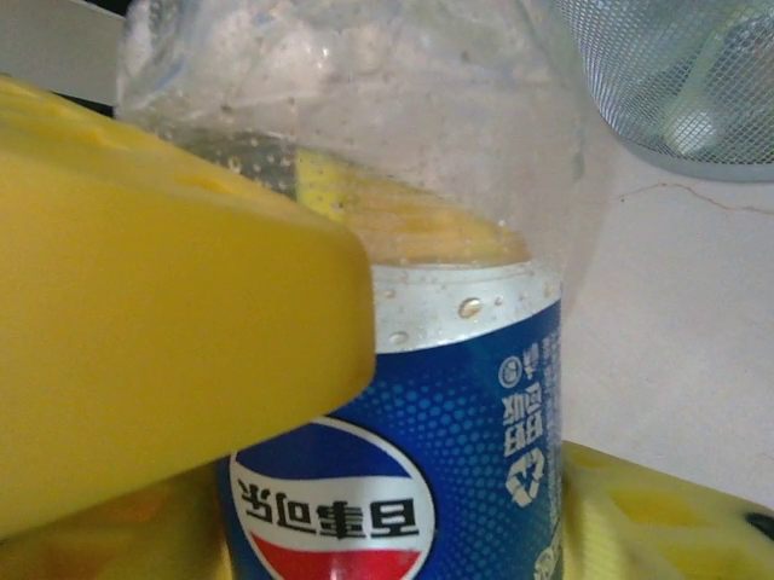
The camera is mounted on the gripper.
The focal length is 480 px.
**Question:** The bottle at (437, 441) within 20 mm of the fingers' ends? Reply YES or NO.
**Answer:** NO.

